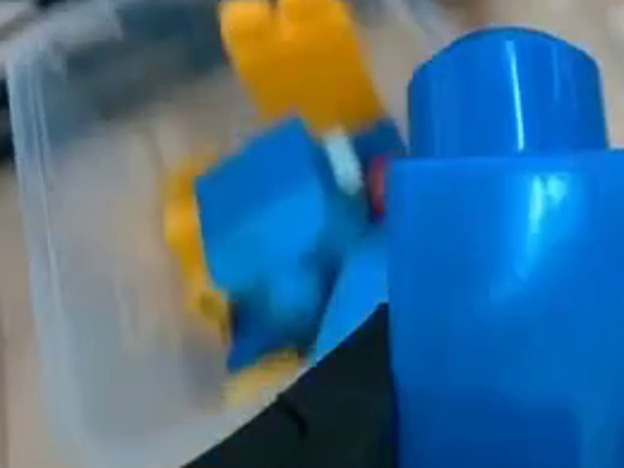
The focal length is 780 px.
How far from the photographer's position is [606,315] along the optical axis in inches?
3.10

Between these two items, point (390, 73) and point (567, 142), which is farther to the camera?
point (390, 73)

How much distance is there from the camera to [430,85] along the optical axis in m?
0.095

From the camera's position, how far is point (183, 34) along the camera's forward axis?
0.429 m

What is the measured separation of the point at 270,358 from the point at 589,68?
0.324 meters

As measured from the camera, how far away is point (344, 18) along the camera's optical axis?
0.405 meters

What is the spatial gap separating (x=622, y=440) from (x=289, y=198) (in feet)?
0.962

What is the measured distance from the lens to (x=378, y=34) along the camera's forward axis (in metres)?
0.397

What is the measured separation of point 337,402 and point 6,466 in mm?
432

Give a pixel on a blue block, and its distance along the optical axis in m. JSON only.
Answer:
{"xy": [529, 301], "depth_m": 0.080}

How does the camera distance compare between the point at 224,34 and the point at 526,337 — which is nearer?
the point at 526,337

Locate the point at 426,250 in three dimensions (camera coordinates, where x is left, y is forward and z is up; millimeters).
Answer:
(-13, 84, -2)

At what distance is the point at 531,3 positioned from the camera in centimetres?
52.3

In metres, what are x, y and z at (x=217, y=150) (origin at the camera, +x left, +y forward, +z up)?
(0.060, 0.540, 0.057)

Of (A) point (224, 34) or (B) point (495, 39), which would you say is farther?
(A) point (224, 34)

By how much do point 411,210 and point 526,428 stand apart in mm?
26

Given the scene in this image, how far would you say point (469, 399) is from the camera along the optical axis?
3.13 inches

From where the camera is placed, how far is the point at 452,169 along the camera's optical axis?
0.085 meters
